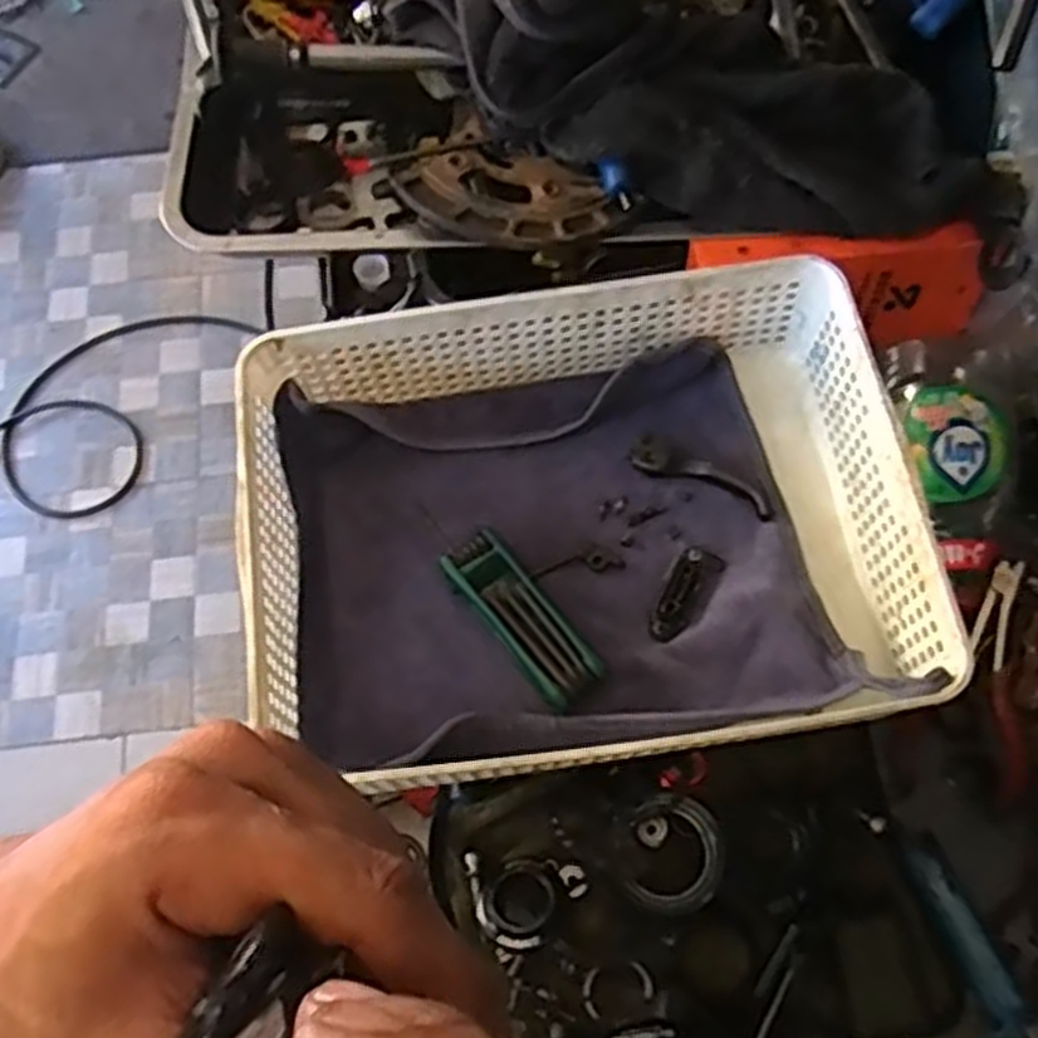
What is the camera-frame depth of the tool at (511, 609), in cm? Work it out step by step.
Opposite edges: (462, 545), (582, 694)
Physical size parallel to the image plane ~ 10.4 cm
Apparent size = sqrt((582 - 462)**2 + (694 - 545)**2) = 191 px
Focal length ~ 970 px
Distance = focal length * physical size / apparent size = 970 * 10.4 / 191 = 52.8 cm
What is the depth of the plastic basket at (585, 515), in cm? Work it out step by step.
Opposite edges: (238, 585), (919, 487)
Physical size parallel to the image plane ~ 37.2 cm
Apparent size = sqrt((919 - 238)**2 + (585 - 487)**2) = 688 px
Distance = focal length * physical size / apparent size = 970 * 37.2 / 688 = 52.4 cm
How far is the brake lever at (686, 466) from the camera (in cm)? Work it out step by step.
Opposite edges: (630, 452), (772, 508)
Physical size parallel to the image plane ~ 8.8 cm
Apparent size = sqrt((772 - 630)**2 + (508 - 452)**2) = 153 px
Distance = focal length * physical size / apparent size = 970 * 8.8 / 153 = 55.8 cm
